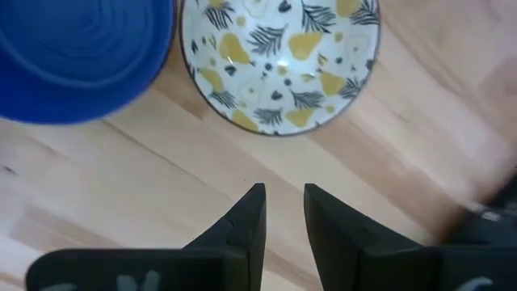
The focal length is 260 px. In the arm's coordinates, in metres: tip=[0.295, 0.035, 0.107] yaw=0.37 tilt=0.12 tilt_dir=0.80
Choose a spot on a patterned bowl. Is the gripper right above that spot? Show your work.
Patterned bowl: at (280, 53)
Going straight down, the gripper lands at: (257, 127)
Offset right in the picture ≈ 0.017 m
Offset up in the picture ≈ 0.058 m
Picture right, in the arm's axes = (cos(yaw), sin(yaw)) = (cos(0.37), sin(0.37)) = (0.932, 0.362)
Picture up, in the arm's axes = (-sin(yaw), cos(yaw)) = (-0.362, 0.932)
Move = offset right × picture right + offset up × picture up = 0.017 × (0.932, 0.362) + 0.058 × (-0.362, 0.932) = (-0.005, 0.060) m
Target = tip + move = (0.295, 0.035) + (-0.005, 0.060) = (0.290, 0.095) m
Length of the move = √((-0.005)² + 0.060²) = 0.060 m
Lined up (within 0.02 m)? 0.060 ≥ 0.02, so no
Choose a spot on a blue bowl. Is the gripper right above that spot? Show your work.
Blue bowl: at (85, 47)
Going straight down, the gripper lands at: (257, 127)
Offset right in the picture ≈ -0.109 m
Offset up in the picture ≈ 0.061 m
Picture right, in the arm's axes = (cos(yaw), sin(yaw)) = (cos(0.37), sin(0.37)) = (0.932, 0.362)
Picture up, in the arm's axes = (-sin(yaw), cos(yaw)) = (-0.362, 0.932)
Move = offset right × picture right + offset up × picture up = -0.109 × (0.932, 0.362) + 0.061 × (-0.362, 0.932) = (-0.124, 0.017) m
Target = tip + move = (0.295, 0.035) + (-0.124, 0.017) = (0.171, 0.052) m
Length of the move = √((-0.124)² + 0.017²) = 0.125 m
Lined up (within 0.02 m)? 0.125 ≥ 0.02, so no
